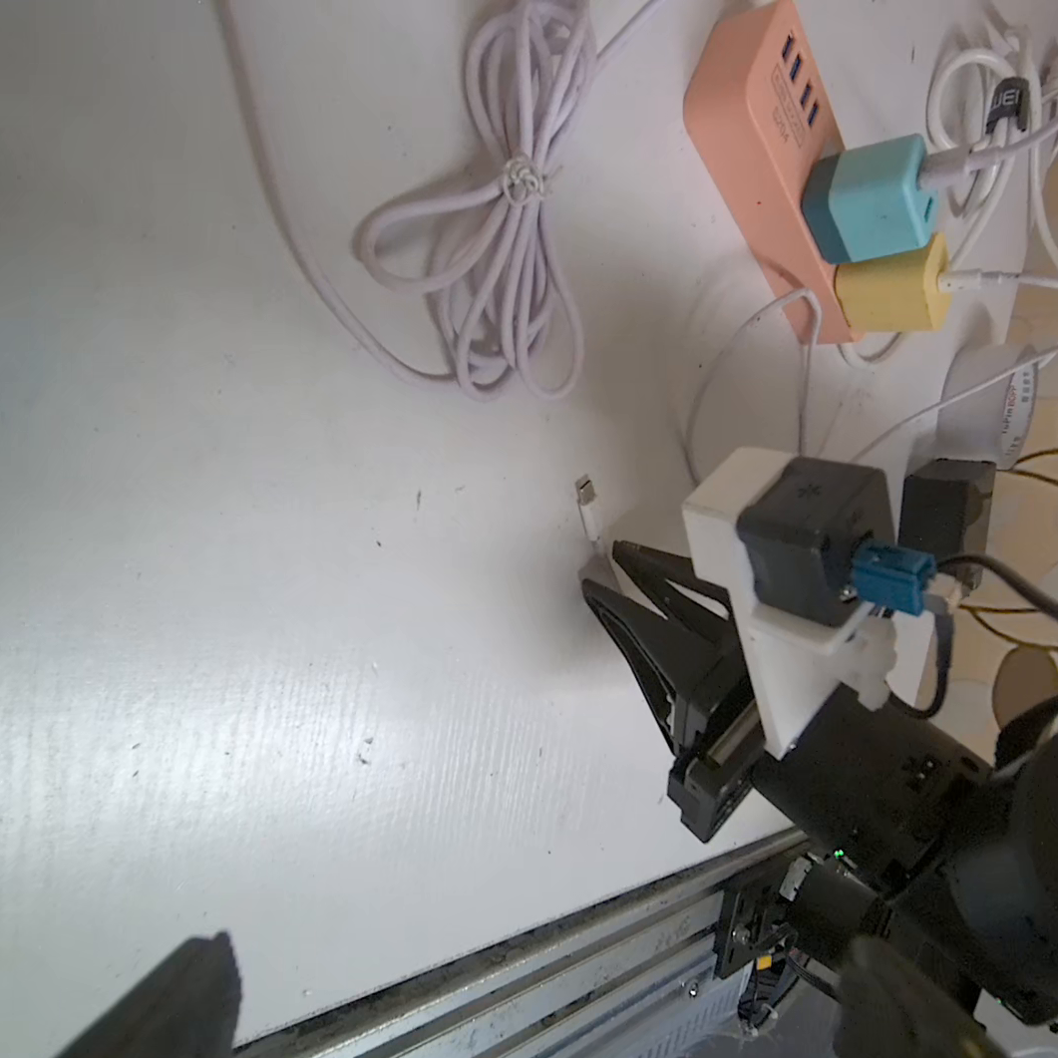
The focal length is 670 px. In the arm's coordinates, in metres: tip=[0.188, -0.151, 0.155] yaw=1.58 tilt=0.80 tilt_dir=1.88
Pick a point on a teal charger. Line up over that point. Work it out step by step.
Teal charger: pixel (869, 209)
Where the gripper would land: (189, 688)
Offset right in the image ≈ 0.267 m
Offset up in the image ≈ 0.151 m
Image right, in the arm's axes = (cos(yaw), sin(yaw)) = (cos(1.58), sin(1.58)) = (-0.009, 1.000)
Image up, in the arm's axes = (-sin(yaw), cos(yaw)) = (-1.000, -0.009)
Move = offset right * image right + offset up * image up = 0.267 * (-0.009, 1.000) + 0.151 * (-1.000, -0.009) = (-0.153, 0.266) m
Target = tip + move = (0.188, -0.151) + (-0.153, 0.266) = (0.035, 0.115) m
Distance to move = sqrt((-0.153)^2 + 0.266^2) = 0.307 m
Lined up before the move (within 0.02 m)? 0.307 >= 0.02, so no
